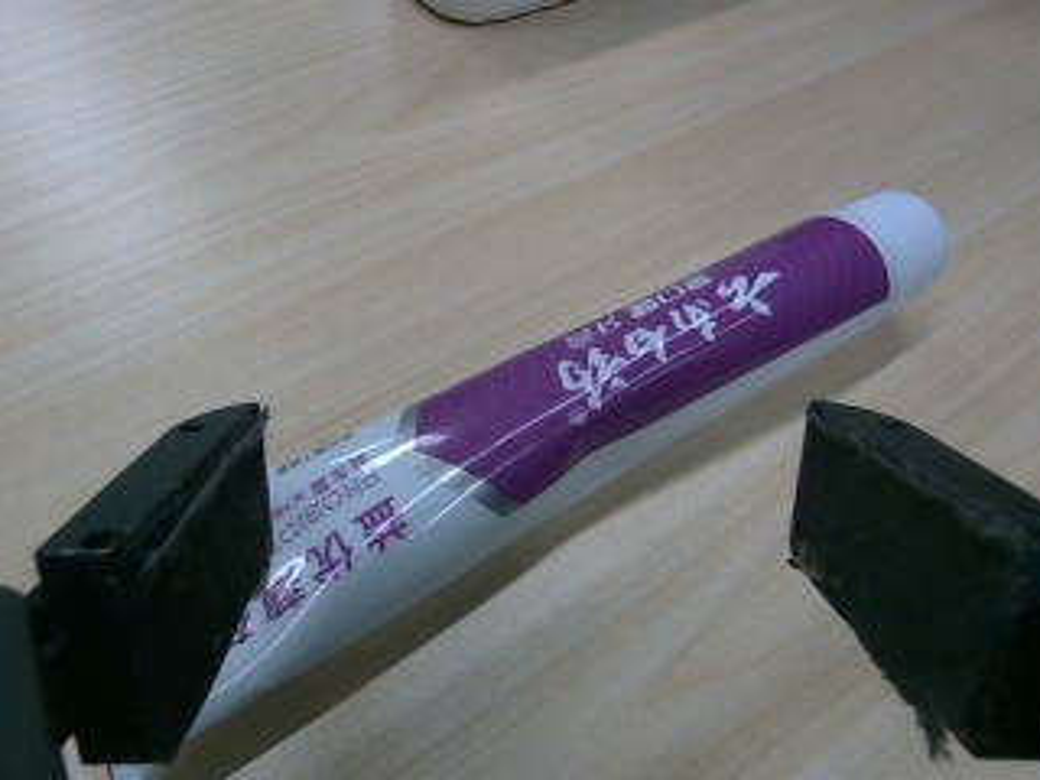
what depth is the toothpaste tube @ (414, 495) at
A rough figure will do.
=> I'd estimate 13 centimeters.
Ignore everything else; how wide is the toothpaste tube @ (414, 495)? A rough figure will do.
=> Around 3 centimeters, I'd say.
